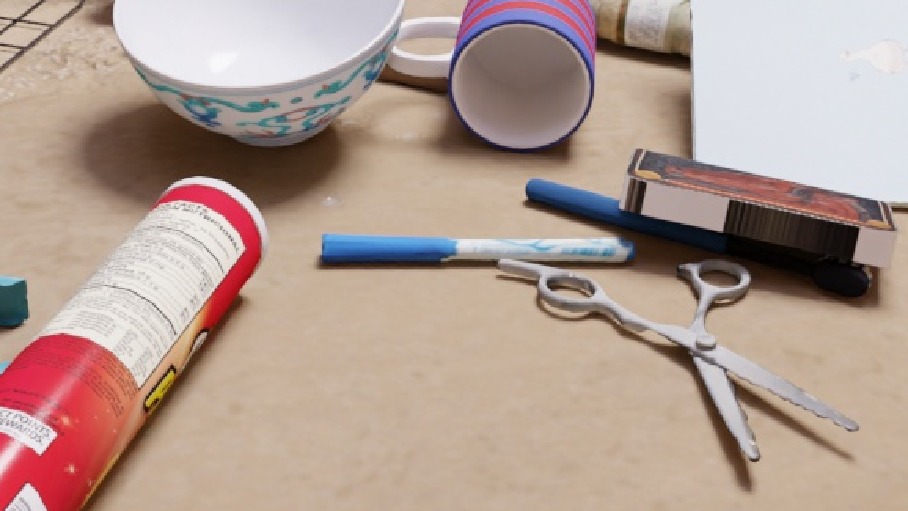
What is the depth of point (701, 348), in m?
0.588
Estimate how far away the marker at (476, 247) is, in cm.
64.9
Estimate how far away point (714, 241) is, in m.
0.663
